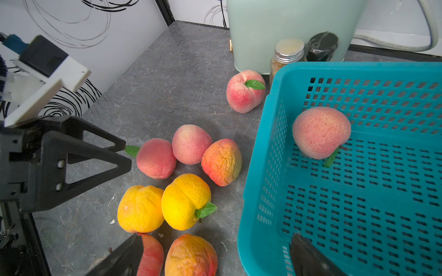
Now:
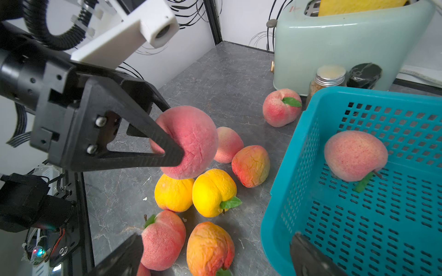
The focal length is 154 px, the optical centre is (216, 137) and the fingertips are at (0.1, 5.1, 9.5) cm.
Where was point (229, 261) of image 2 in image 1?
[213, 272]
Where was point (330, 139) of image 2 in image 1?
[297, 119]
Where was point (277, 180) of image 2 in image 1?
[248, 181]
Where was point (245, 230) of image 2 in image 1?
[226, 230]
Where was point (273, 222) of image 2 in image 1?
[250, 227]
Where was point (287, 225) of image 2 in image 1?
[265, 220]
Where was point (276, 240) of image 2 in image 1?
[255, 248]
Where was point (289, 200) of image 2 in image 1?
[264, 197]
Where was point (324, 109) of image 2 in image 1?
[287, 88]
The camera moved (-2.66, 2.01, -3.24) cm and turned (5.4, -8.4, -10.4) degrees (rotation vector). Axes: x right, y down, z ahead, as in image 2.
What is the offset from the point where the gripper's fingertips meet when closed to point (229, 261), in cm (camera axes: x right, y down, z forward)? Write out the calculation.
Same point in image 1: (213, 272)
Lens distortion: small
With the camera's turn undone = (213, 272) rotated by (-5.4, 8.4, 10.4) degrees = (208, 298)
Parallax in y = 298 − 261 = 37 px
Pixels from centre = 298 − 137 = 161 px
Depth = (focal length × move down − pixels from centre × move ahead) / parallax = (154 × 2.01 − 161 × (-3.24)) / 37 = (309.54 − (-521.64)) / 37 = 831.18 / 37 = 22.5 cm
Right of the camera ≈ 1.9 cm
Down from the camera ≈ 16.9 cm
From the fingertips = (right, down, depth) − fingertips = (1.9, 16.9, 22.5) − (0.1, 5.1, 9.5) = (1.8, 11.8, 13.0) cm
Between the fingers? no
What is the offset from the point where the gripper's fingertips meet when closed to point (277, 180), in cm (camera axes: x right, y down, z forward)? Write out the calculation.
Same point in image 1: (248, 181)
Lens distortion: small
With the camera's turn undone = (248, 181) rotated by (-5.4, 8.4, 10.4) degrees = (263, 207)
Parallax in y = 207 − 180 = 27 px
Pixels from centre = 207 − 137 = 70 px
Depth = (focal length × move down − pixels from centre × move ahead) / parallax = (154 × 2.01 − 70 × (-3.24)) / 27 = (309.54 − (-226.8)) / 27 = 536.34 / 27 = 19.9 cm
Right of the camera ≈ 7.9 cm
Down from the camera ≈ 5.2 cm
From the fingertips = (right, down, depth) − fingertips = (7.9, 5.2, 19.9) − (0.1, 5.1, 9.5) = (7.8, 0.1, 10.4) cm
Between the fingers? no
